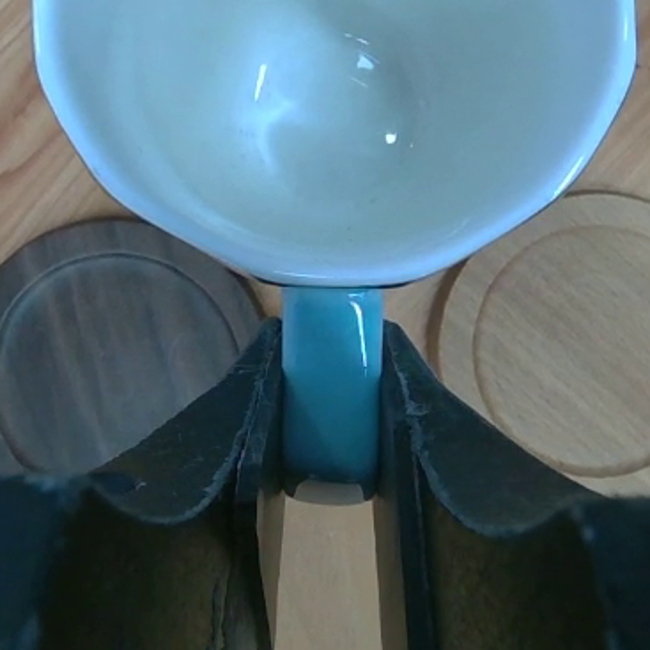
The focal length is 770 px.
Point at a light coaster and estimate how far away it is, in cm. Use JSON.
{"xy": [597, 337], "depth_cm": 21.9}
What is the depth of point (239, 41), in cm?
13.3
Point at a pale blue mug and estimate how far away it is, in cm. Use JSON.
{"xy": [335, 27], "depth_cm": 13.9}
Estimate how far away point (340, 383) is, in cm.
11.3
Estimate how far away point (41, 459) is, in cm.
21.2
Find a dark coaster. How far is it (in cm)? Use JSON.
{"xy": [96, 363], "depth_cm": 21.3}
